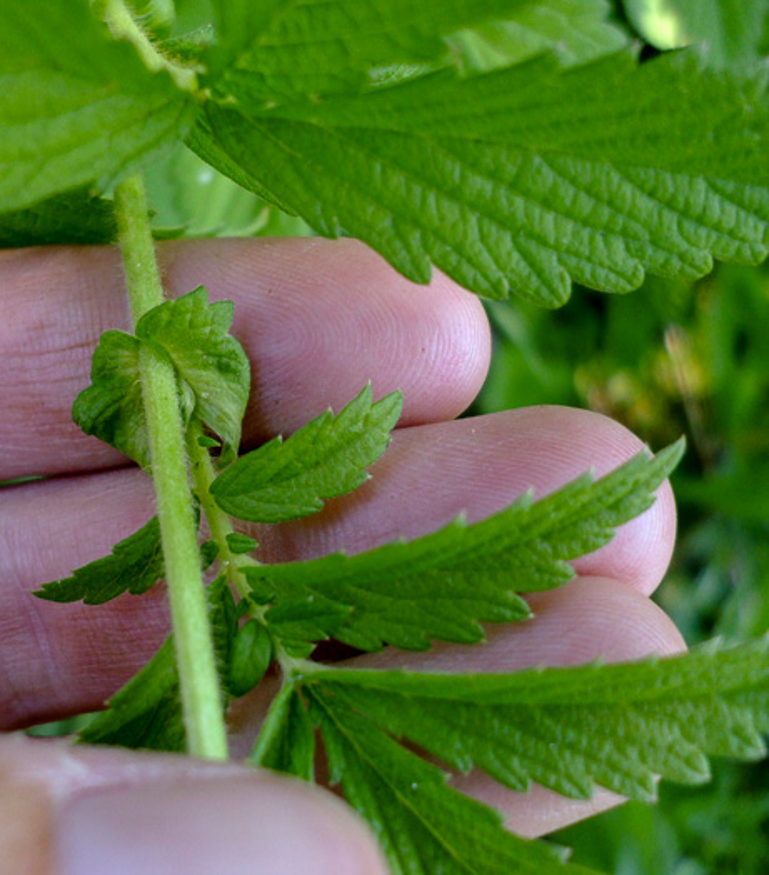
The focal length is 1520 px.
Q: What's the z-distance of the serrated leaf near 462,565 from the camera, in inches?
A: 5.2
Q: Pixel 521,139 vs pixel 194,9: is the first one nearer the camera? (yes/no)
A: Yes
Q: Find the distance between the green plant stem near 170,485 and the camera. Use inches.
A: 5.2
